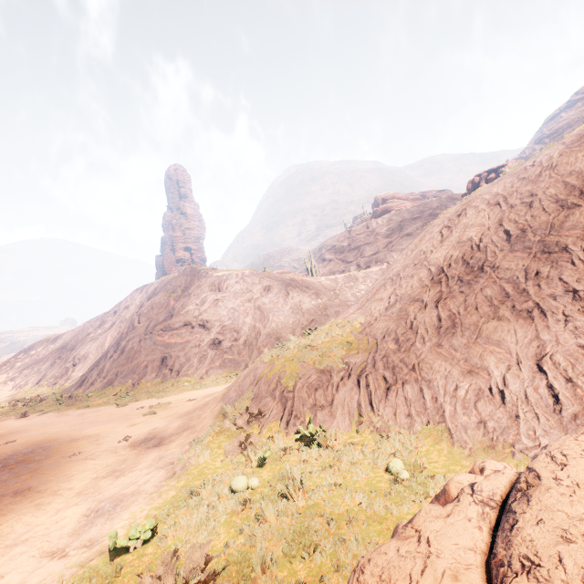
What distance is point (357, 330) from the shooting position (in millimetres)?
11781

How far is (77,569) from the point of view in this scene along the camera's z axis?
182 inches

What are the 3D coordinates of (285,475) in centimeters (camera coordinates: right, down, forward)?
(-15, 391, 621)

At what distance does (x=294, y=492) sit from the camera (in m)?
5.42

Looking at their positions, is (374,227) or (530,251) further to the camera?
(374,227)

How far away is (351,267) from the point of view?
52312 millimetres

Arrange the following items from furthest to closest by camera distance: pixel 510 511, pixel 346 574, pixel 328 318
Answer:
1. pixel 328 318
2. pixel 346 574
3. pixel 510 511

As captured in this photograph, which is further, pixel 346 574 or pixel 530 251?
pixel 530 251

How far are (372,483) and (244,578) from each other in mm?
2756

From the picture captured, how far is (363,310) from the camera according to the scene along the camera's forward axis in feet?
44.0

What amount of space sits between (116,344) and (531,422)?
111 feet

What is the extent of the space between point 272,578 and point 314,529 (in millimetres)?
996

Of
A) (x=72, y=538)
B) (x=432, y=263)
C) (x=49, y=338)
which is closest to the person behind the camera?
(x=72, y=538)

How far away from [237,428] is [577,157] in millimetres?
13205

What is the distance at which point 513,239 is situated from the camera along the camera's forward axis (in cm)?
909

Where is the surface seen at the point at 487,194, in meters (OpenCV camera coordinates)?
(7.90, -3.92, 11.78)

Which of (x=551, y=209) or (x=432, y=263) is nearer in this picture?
(x=551, y=209)

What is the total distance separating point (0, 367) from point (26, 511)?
55.1 metres

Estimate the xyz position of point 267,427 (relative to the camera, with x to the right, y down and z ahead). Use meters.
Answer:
(-0.71, 3.97, 8.56)

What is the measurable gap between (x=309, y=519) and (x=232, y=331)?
21.2 m

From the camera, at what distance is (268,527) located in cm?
477

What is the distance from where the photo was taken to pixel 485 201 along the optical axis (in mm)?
11492

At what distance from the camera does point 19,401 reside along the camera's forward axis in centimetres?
2905
